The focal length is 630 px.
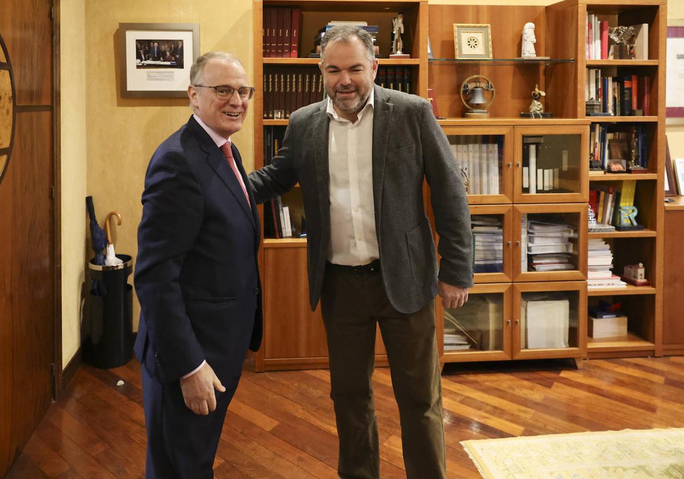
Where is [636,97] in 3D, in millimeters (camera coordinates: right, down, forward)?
(1823, -876, 3910)

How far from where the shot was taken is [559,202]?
144 inches

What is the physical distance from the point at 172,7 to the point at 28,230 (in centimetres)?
174

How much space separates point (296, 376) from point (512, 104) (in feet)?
7.10

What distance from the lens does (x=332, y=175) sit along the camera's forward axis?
7.02 ft

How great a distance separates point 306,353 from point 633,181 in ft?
7.51

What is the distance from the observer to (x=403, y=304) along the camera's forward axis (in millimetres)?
2078

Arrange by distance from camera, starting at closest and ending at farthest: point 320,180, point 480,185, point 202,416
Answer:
point 202,416
point 320,180
point 480,185

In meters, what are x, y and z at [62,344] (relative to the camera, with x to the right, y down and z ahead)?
(-1.51, 0.57, 3.43)

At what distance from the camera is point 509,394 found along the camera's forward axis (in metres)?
3.33

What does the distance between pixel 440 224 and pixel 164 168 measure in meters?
1.00

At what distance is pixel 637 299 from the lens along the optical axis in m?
4.08

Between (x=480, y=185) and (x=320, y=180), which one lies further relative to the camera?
(x=480, y=185)

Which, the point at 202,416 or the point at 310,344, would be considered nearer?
the point at 202,416

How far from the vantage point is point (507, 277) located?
367 cm

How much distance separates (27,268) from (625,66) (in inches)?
140

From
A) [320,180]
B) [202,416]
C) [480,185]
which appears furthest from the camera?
[480,185]

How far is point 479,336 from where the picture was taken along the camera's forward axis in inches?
146

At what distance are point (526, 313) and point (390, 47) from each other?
1811 mm

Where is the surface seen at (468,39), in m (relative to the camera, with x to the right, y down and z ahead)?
(0.78, -1.23, 3.87)

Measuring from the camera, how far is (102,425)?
294 centimetres

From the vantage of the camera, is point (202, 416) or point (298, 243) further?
point (298, 243)

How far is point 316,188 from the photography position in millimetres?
2158
